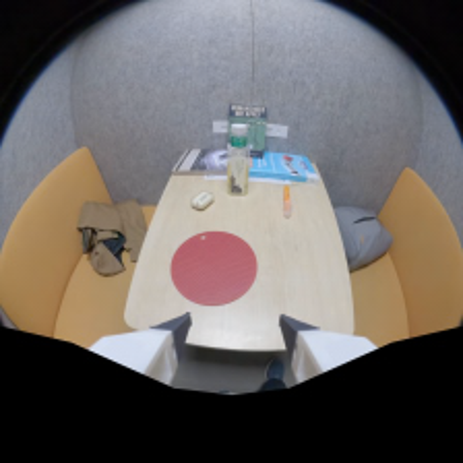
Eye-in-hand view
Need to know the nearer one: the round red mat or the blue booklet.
The round red mat is the nearer one.
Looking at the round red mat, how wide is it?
Close to 171 mm.
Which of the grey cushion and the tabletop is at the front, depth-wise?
The tabletop, I think.
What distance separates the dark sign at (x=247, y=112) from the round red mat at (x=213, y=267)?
The distance is about 553 mm.
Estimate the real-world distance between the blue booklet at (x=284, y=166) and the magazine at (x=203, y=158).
Somewhere around 304 mm.
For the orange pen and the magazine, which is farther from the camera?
Probably the magazine.
